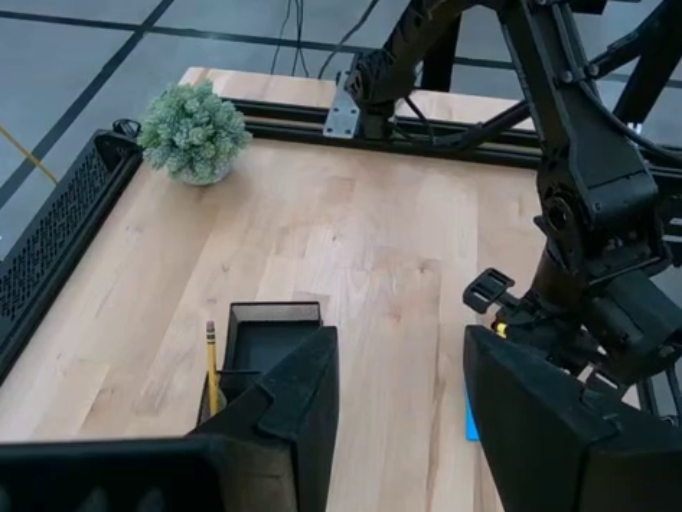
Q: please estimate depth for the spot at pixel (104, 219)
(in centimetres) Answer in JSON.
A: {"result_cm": 68.9}
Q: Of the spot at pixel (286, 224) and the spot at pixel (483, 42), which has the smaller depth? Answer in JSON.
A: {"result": "spot at pixel (286, 224)"}
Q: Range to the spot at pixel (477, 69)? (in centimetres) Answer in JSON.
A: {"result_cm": 237.6}
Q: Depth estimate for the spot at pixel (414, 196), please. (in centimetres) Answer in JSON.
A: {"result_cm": 71.4}
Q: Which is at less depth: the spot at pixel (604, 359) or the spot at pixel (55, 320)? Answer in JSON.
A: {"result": "spot at pixel (604, 359)"}
